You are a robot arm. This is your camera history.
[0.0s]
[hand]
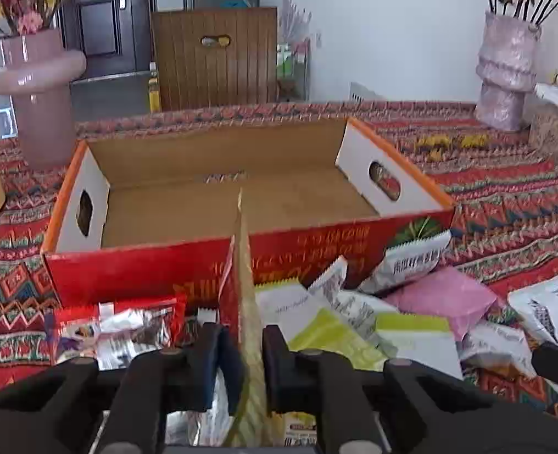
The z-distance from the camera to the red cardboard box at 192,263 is 275 mm.
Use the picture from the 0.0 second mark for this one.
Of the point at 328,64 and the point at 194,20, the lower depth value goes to the point at 194,20.
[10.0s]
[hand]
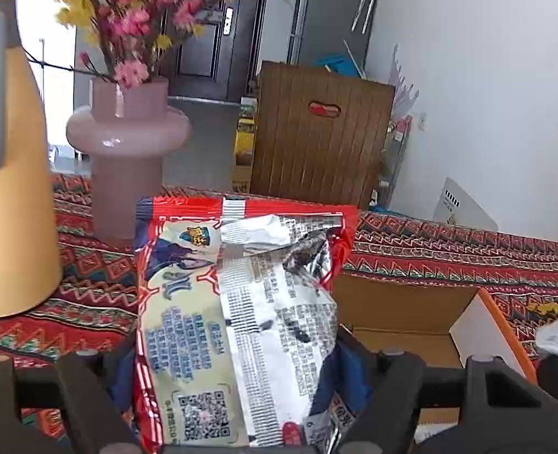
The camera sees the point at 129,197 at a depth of 455 mm.
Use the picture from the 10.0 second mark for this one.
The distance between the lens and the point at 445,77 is 1655 mm.
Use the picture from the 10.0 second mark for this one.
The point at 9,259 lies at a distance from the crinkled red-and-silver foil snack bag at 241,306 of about 291 mm.
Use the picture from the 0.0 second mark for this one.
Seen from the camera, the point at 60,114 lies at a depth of 501 mm.
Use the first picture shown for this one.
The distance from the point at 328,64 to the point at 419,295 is 1798 mm.
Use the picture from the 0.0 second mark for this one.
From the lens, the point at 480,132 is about 715 mm away.
